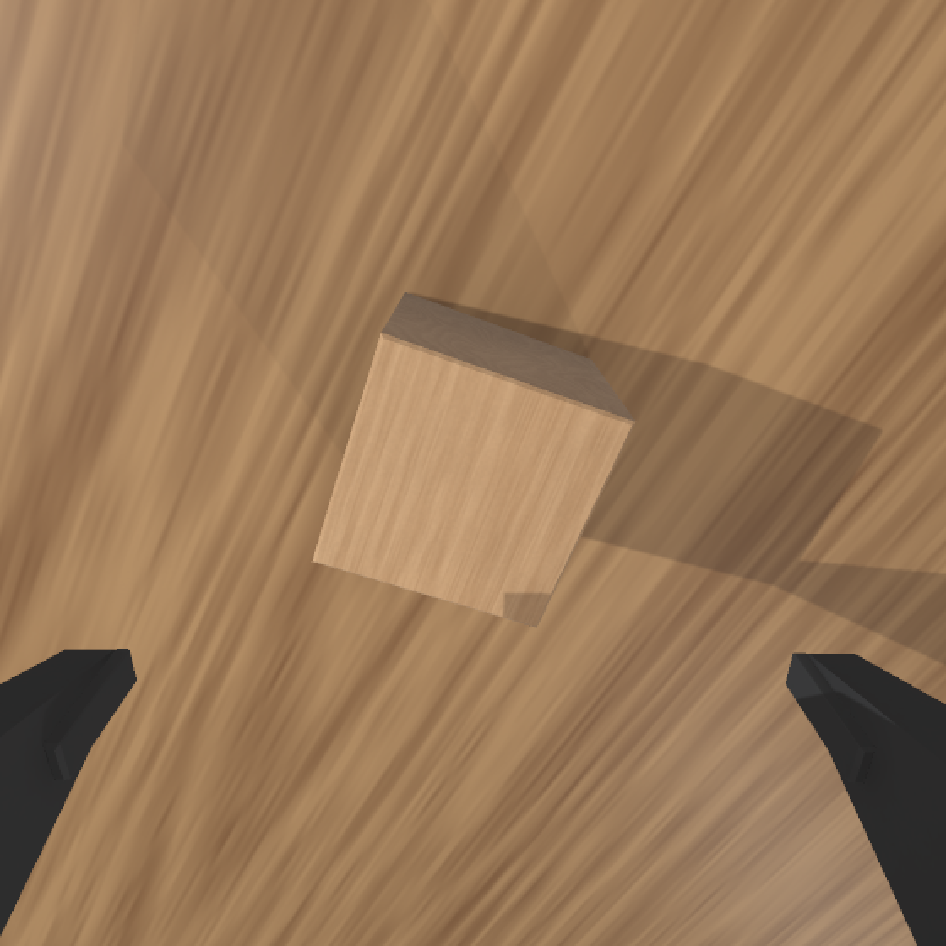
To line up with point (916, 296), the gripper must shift right.
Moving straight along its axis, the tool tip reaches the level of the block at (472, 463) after 3.9 centimetres.
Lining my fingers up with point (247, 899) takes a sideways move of 8.4 centimetres left.
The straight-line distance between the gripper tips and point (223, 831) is 19.4 centimetres.
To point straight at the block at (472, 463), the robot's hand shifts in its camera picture up.
